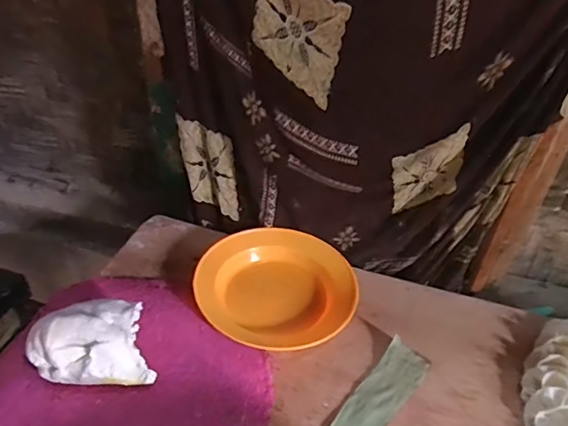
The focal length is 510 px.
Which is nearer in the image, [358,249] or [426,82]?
[426,82]

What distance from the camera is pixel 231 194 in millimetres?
782

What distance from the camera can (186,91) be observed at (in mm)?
695

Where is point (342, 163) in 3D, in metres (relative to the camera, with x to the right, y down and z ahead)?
(0.081, -0.068, 0.699)

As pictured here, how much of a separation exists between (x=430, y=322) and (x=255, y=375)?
0.875 ft

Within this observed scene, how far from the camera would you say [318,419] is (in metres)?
0.580

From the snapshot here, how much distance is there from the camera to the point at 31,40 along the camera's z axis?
3.017 ft

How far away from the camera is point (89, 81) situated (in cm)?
95.3

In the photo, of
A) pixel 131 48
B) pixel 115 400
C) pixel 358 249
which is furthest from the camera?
pixel 131 48

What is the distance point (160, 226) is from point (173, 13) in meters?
0.327

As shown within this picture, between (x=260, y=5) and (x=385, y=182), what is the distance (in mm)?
278

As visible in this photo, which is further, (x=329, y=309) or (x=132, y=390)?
(x=329, y=309)

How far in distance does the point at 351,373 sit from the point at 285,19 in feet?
1.435

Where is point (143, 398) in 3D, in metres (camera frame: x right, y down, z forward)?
(-0.162, 0.214, 0.579)

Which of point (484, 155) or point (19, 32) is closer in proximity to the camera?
point (484, 155)

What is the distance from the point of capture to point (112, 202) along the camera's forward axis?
3.353ft

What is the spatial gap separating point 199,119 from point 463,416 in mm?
515

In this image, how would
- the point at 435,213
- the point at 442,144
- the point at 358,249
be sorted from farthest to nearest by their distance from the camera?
the point at 358,249 → the point at 435,213 → the point at 442,144

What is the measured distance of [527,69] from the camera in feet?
1.824

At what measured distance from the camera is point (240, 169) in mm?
756

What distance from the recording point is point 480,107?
1.954 feet

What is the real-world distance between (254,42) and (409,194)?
11.48 inches

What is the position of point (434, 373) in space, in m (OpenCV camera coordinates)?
(0.192, 0.205, 0.637)
